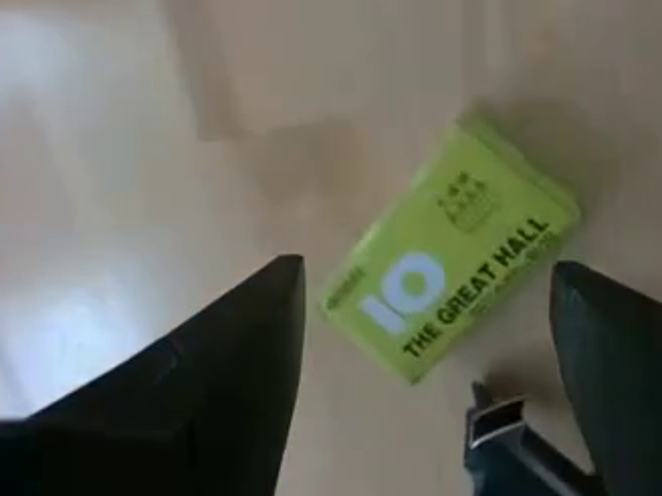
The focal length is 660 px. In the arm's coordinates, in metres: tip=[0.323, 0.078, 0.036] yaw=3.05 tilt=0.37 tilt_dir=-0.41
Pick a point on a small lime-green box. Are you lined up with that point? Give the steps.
Small lime-green box: pixel (455, 249)
Spot straight below the gripper: (476, 221)
Offset right in the image ≈ -0.004 m
Offset up in the image ≈ -0.007 m
Image right, in the arm's axes = (cos(yaw), sin(yaw)) = (cos(3.05), sin(3.05)) = (-0.996, 0.091)
Image up, in the arm's axes = (-sin(yaw), cos(yaw)) = (-0.091, -0.996)
Move = offset right * image right + offset up * image up = -0.004 * (-0.996, 0.091) + (-0.007) * (-0.091, -0.996) = (0.005, 0.007) m
Goal = tip + move = (0.323, 0.078) + (0.005, 0.007) = (0.328, 0.085) m
Length of the move = sqrt(0.005^2 + 0.007^2) = 0.009 m
Lined up (within 0.02 m)? 0.009 < 0.02, so yes
